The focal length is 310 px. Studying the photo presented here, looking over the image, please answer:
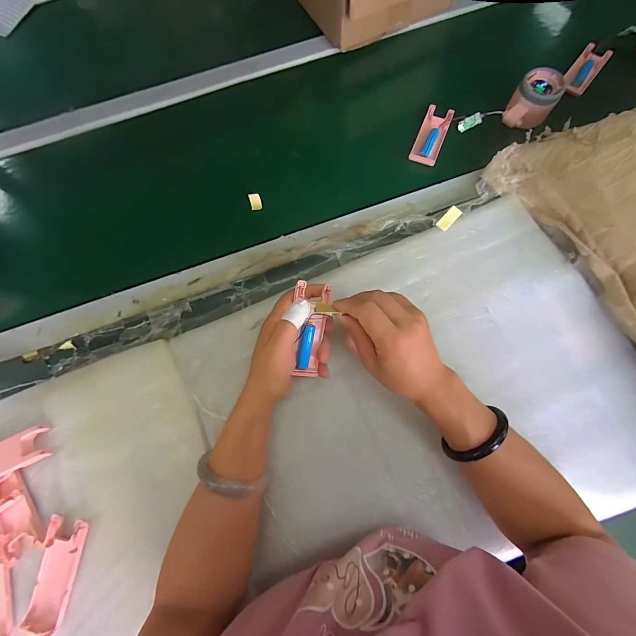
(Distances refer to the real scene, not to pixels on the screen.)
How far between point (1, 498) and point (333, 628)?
0.381 metres

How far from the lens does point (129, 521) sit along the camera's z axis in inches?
13.74

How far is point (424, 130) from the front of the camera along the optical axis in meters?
0.473

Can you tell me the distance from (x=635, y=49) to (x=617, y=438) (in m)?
0.582

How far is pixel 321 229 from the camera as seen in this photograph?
17.24 inches

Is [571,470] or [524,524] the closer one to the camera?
[524,524]

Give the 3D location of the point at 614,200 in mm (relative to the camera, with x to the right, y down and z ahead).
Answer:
(316, -125, 335)

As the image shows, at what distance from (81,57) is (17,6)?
10.7 centimetres

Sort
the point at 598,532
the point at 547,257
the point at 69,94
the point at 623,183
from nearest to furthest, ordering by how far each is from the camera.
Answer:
the point at 598,532
the point at 623,183
the point at 547,257
the point at 69,94

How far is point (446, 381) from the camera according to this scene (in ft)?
0.984

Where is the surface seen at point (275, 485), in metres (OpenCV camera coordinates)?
(-0.049, 0.192, 0.359)

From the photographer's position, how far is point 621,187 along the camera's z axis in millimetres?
329

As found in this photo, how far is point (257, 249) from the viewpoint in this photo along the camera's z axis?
432 mm

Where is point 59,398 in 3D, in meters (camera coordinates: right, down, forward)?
(-0.316, 0.098, 0.385)

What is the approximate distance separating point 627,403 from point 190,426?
1.623 ft

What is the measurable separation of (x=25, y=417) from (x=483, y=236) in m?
0.616

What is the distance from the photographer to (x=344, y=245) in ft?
1.402

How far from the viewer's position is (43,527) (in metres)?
0.343

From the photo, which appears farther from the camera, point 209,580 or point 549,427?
point 549,427

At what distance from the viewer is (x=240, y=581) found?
29.8cm

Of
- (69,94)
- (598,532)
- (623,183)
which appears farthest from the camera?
(69,94)

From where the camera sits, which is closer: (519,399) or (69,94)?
(519,399)

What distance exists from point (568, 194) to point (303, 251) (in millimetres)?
327
